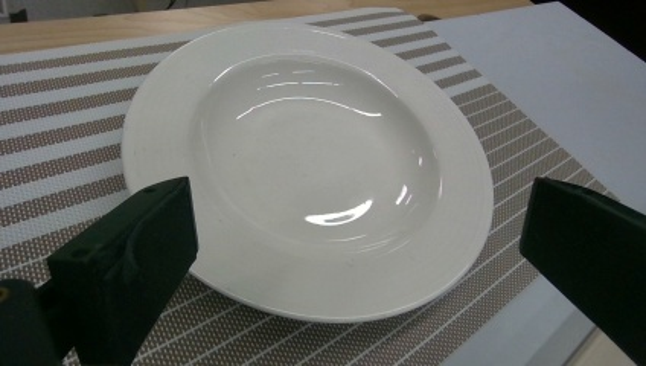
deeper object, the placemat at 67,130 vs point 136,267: placemat at 67,130
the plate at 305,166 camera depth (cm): 21.4
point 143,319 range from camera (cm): 6.6
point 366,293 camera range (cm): 14.9
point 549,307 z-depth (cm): 20.4
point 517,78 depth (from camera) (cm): 35.0
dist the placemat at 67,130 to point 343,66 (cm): 18.5
